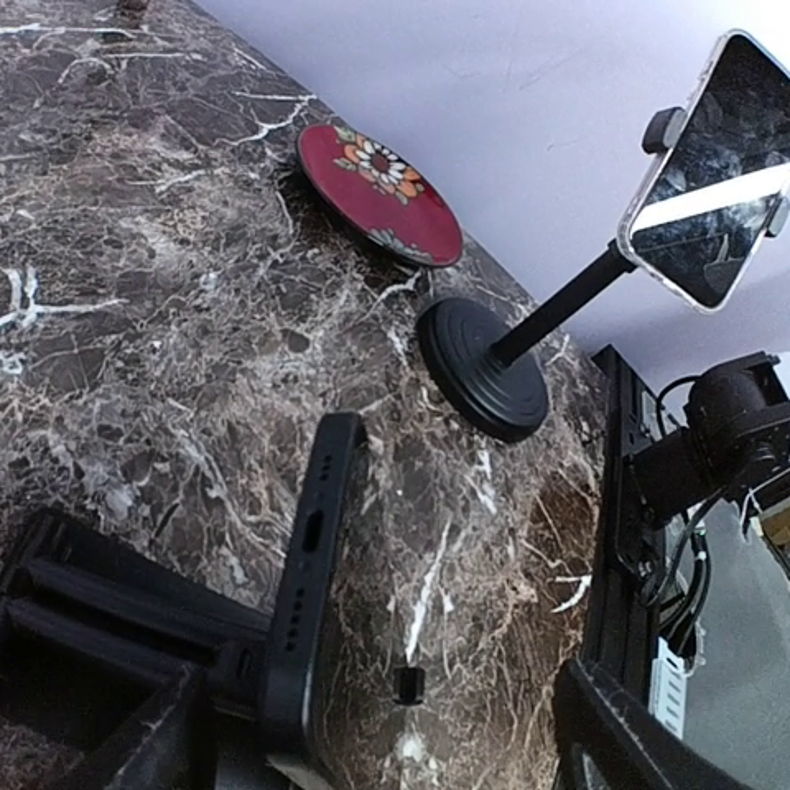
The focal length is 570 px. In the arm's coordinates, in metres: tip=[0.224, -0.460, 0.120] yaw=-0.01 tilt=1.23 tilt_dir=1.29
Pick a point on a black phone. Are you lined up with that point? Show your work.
Black phone: pixel (298, 723)
Where the gripper would land if it went straight down: (193, 735)
Offset right in the image ≈ -0.025 m (as if seen from straight overhead; perspective puts the point's pixel right of the landing spot)
Offset up in the image ≈ -0.009 m (as if seen from straight overhead; perspective puts the point's pixel above the landing spot)
Image right, in the arm's axes = (cos(yaw), sin(yaw)) = (cos(-0.01), sin(-0.01)) = (1.000, -0.010)
Image up, in the arm's axes = (-sin(yaw), cos(yaw)) = (0.010, 1.000)
Move = offset right * image right + offset up * image up = -0.025 * (1.000, -0.010) + (-0.009) * (0.010, 1.000) = (-0.025, -0.009) m
New position = tip + move = (0.224, -0.460) + (-0.025, -0.009) = (0.199, -0.469) m
Length of the move = sqrt((-0.025)^2 + (-0.009)^2) = 0.027 m
Lined up (within 0.02 m)? 0.027 >= 0.02, so no
